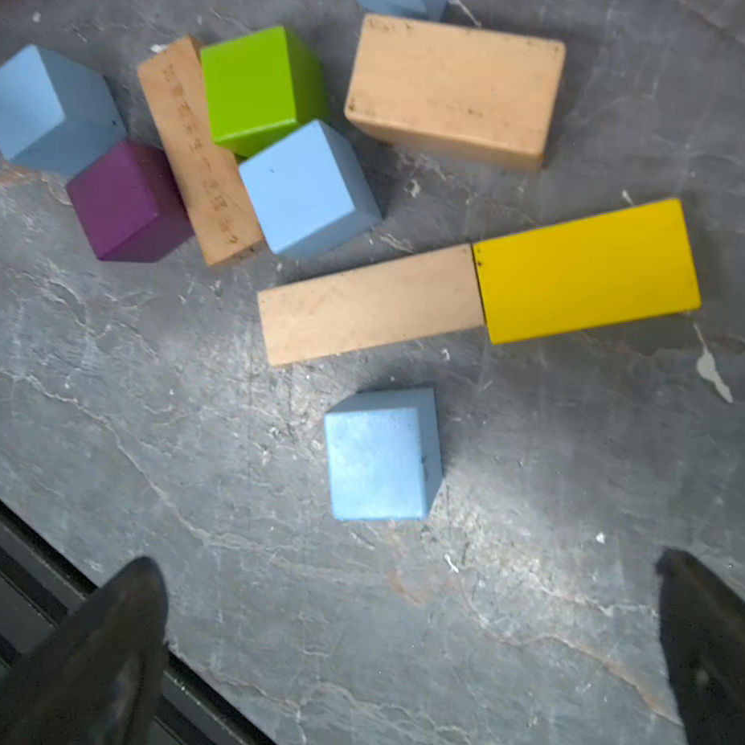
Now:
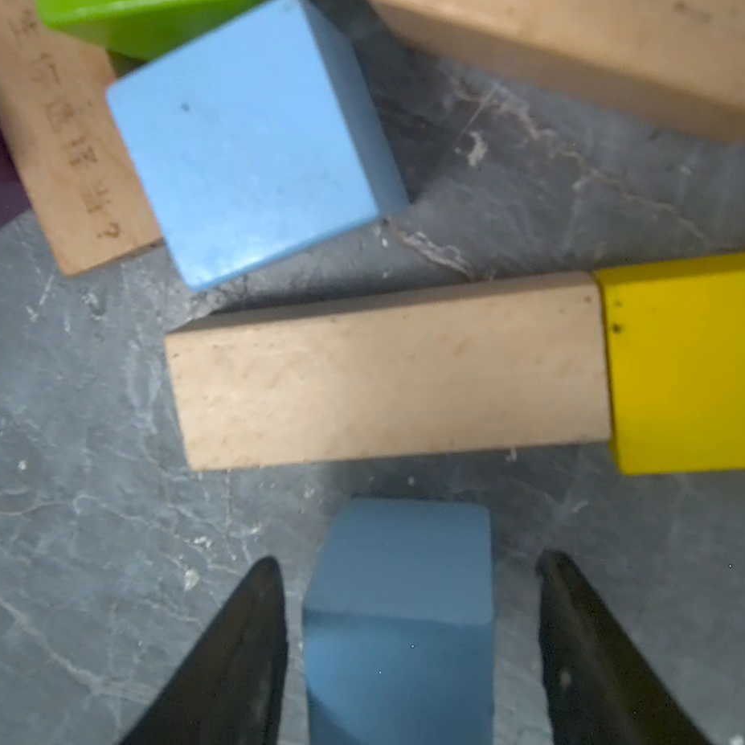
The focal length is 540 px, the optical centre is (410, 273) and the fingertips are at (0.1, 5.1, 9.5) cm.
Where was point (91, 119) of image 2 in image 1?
[224, 186]
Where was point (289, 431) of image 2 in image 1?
[321, 337]
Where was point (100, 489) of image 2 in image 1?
[215, 402]
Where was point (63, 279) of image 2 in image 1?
[203, 274]
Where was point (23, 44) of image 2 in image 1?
[195, 154]
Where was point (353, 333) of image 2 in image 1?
[352, 280]
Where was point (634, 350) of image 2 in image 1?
[489, 274]
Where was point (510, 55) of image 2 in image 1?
[412, 139]
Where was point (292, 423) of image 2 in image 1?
[322, 332]
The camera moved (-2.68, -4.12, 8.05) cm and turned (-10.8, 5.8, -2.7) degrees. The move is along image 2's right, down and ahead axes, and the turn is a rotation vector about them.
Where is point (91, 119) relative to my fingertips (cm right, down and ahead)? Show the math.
Match in image 1: (224, 186)
Lens distortion: small
With the camera's turn undone = (224, 186) rotated by (10.8, -5.8, 2.7) degrees = (156, 60)
Shift in x = 156 - 91 = 65 px
Pixels from centre = 156 - 410 = -254 px
Depth = (focal length · move right - pixels from centre · move ahead) / shift = (540 · (-2.68) - (-254) · 8.05) / 65 = (-1447.2 - (-2044.7)) / 65 = 597.5 / 65 = 9.2 cm
Right of the camera ≈ -5.5 cm
Down from the camera ≈ -2.4 cm
From the fingertips = (right, down, depth) - fingertips = (-5.5, -2.4, 9.2) - (0.1, 5.1, 9.5) = (-5.6, -7.5, -0.3) cm
Between the fingers? no
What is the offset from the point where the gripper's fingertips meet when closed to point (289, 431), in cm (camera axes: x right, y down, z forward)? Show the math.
Match in image 1: (321, 337)
Lens distortion: small
With the camera's turn undone = (321, 337) rotated by (10.8, -5.8, 2.7) degrees = (263, 229)
Shift in y = 229 - 431 = -202 px
Pixels from centre = 229 - 273 = -44 px
Depth = (focal length · move down - pixels from centre · move ahead) / shift = (540 · (-4.12) - (-44) · 8.05) / (-202) = (-2224.8 - (-354.2)) / (-202) = -1870.6 / (-202) = 9.3 cm
Right of the camera ≈ -2.1 cm
Down from the camera ≈ 2.5 cm
From the fingertips = (right, down, depth) - fingertips = (-2.1, 2.5, 9.3) - (0.1, 5.1, 9.5) = (-2.2, -2.6, -0.2) cm
Between the fingers? no
